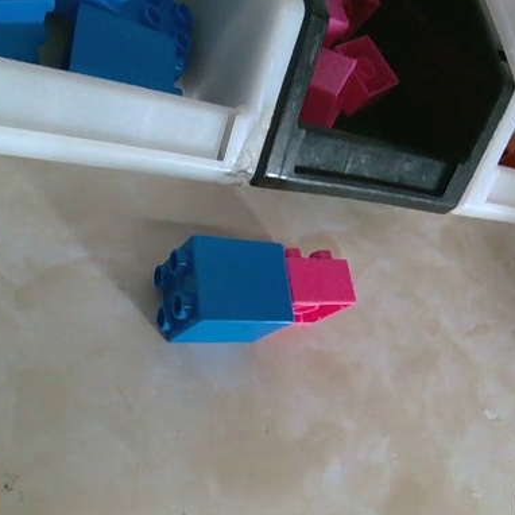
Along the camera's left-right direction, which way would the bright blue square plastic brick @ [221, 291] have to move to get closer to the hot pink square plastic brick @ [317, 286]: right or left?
Right
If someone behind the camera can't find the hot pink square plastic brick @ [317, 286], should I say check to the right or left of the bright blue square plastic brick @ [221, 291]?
Right
